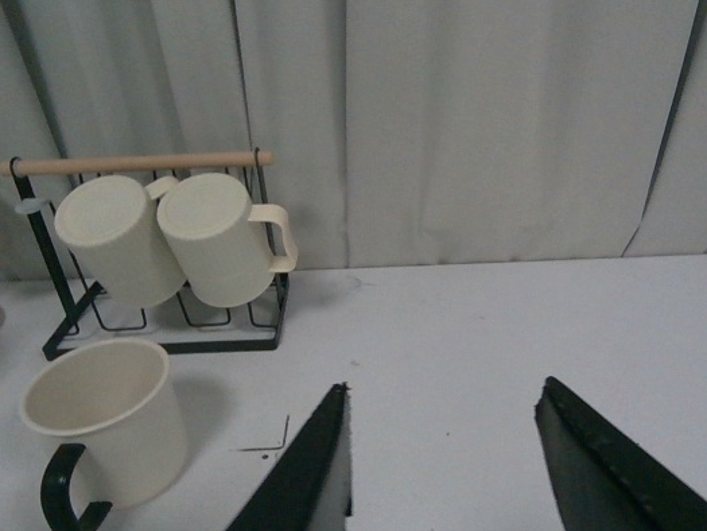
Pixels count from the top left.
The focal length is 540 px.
(1) What is the Euclidean distance between point (648, 458) and point (257, 73)? In centimetres, please.
Solution: 48.7
(2) How far does the camera sit from point (664, 326)? In centimetres, please.
Solution: 52.7
(3) How far off is point (160, 458) from point (6, 18)? In centimetres, please.
Solution: 41.9
(4) How far away from the viewer does point (6, 18) sit? In centimetres, please.
Solution: 49.6
(5) Give the depth of point (160, 458) relative to the camera. In centimetres, please.
Solution: 37.6
(6) I want to know how far point (257, 73) is from the camera. In centimetres, please.
Solution: 49.7
(7) What's the distance from my viewpoint to point (648, 458)? In centimetres, please.
Solution: 7.3
